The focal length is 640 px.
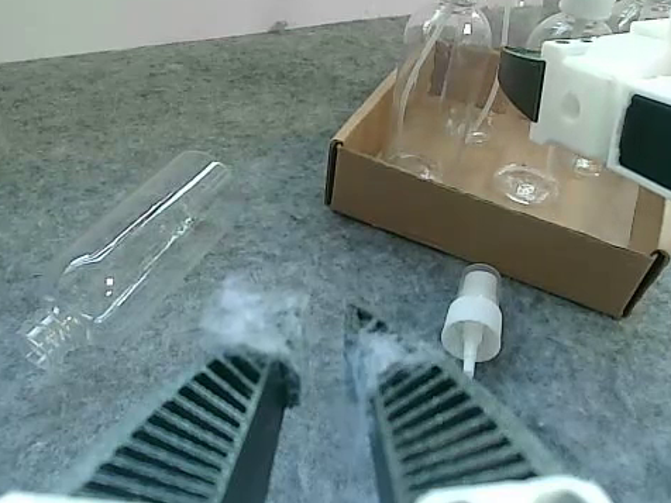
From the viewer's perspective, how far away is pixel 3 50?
1.324 feet

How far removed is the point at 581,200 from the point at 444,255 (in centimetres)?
9.9

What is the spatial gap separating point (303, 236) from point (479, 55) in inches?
4.80

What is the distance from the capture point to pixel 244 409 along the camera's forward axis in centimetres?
10.7

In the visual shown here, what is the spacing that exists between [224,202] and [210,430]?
0.768 feet

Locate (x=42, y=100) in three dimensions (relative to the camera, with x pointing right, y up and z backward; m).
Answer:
(-0.175, 0.090, -0.374)

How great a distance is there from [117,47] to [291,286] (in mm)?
253

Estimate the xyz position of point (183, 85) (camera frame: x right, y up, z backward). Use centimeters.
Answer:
(-9.8, 10.8, -40.7)

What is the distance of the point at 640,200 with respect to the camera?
1.143ft

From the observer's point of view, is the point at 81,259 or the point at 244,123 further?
the point at 244,123

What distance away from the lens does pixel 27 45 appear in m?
0.408

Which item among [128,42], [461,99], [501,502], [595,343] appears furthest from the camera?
[128,42]

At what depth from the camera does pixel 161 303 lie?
27.0 cm

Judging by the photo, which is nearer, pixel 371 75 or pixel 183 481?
pixel 183 481

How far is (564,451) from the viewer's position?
24.1 cm

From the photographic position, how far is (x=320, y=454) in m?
0.230

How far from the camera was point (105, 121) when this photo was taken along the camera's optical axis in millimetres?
366

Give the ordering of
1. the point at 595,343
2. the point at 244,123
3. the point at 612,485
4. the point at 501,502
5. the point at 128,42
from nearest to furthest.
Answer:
the point at 501,502 < the point at 612,485 < the point at 595,343 < the point at 244,123 < the point at 128,42

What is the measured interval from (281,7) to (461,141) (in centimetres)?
18.7

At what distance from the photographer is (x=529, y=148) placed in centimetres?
38.9

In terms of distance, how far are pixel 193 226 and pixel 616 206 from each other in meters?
0.229

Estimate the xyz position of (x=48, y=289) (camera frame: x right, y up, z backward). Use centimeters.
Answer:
(-12.1, -1.6, -26.8)

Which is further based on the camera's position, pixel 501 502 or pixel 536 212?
pixel 536 212
